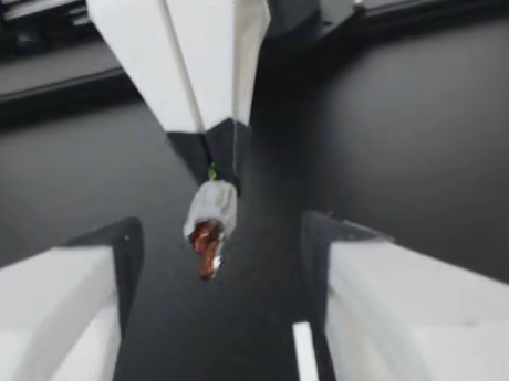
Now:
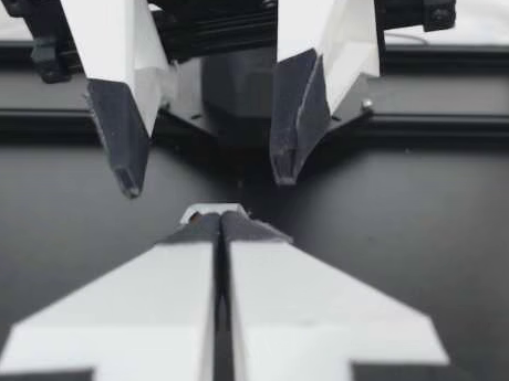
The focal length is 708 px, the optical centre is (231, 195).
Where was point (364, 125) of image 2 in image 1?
[359, 23]
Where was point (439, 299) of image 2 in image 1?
[458, 166]
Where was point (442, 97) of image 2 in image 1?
out of view
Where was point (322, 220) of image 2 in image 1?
[333, 121]
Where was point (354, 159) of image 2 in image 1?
[356, 58]
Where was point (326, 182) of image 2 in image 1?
[332, 85]
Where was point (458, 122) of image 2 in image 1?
out of view
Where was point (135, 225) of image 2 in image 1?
[156, 168]
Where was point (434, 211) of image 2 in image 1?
[441, 87]
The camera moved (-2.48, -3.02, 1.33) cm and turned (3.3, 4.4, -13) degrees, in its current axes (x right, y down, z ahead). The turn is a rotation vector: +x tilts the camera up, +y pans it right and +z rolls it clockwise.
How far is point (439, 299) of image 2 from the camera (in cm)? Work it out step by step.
In image 1: (458, 166)
Lens distortion: small
With the camera's turn undone = (458, 166) rotated by (-3.3, -4.4, 13) degrees = (396, 251)
Disparity in y = 251 - 299 = -48 px
Pixels from centre = 251 - 195 = 56 px
Depth = (focal length * move down - pixels from centre * move ahead) / disparity = (708 * (-3.02) - 56 * 1.33) / (-48) = (-2138.16 - 74.48) / (-48) = -2212.64 / (-48) = 46.1 cm
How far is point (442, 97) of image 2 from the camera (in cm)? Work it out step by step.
In image 1: out of view, so can't triangulate
Estimated depth: about 70.0 cm
